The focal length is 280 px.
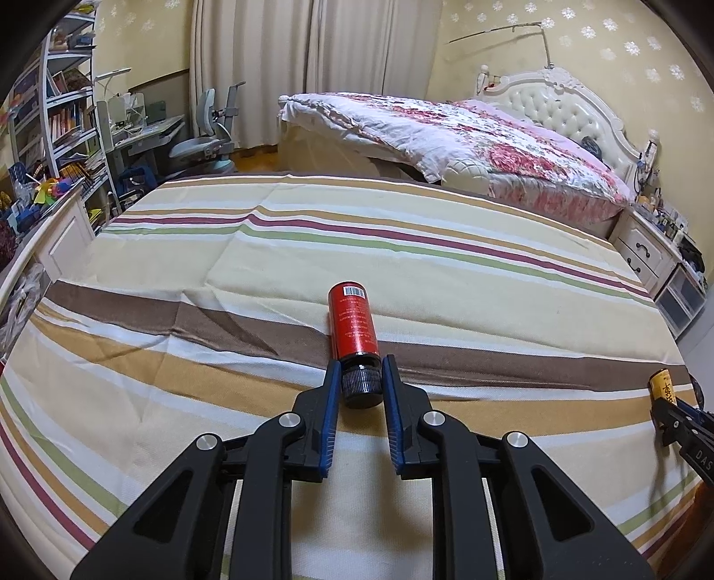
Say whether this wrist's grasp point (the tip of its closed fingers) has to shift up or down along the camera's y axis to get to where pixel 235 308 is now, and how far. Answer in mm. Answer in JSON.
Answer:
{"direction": "up", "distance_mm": 29}

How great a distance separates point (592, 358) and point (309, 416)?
8.56 inches

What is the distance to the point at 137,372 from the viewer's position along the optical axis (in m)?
0.12

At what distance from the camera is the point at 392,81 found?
2219mm

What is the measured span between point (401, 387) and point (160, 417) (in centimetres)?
12.9

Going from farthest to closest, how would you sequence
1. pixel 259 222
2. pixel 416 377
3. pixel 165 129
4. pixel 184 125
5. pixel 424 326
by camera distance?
1. pixel 184 125
2. pixel 165 129
3. pixel 259 222
4. pixel 424 326
5. pixel 416 377

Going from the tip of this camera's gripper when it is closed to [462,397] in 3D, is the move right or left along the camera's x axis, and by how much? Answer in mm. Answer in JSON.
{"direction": "right", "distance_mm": 57}

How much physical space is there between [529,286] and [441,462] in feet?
0.67

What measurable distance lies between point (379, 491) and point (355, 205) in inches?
10.20

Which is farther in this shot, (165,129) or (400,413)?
(165,129)

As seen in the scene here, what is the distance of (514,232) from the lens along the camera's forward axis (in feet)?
0.91

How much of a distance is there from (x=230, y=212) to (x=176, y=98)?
263.6cm

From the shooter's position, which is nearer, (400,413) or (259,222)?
(400,413)

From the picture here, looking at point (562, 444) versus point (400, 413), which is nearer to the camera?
point (400, 413)

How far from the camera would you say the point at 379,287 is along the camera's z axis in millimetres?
194

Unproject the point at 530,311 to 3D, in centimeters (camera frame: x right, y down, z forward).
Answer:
(13.6, 0.9, 19.0)

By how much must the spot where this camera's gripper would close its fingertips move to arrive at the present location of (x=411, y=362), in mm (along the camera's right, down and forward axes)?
(29, 1, 22)

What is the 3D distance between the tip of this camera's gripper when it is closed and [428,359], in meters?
0.05

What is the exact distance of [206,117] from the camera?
1352mm

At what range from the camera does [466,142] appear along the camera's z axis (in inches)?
20.93

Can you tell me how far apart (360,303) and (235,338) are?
7.8 centimetres

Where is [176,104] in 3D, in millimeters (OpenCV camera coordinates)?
(-1679, -1780, 1575)

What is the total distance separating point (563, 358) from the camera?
0.16 m

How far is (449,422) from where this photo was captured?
7.4 centimetres

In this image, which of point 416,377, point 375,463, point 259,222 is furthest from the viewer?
point 259,222

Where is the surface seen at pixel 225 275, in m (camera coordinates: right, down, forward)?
(-0.103, -0.019, 0.190)

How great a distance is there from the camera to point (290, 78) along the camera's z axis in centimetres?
185.2
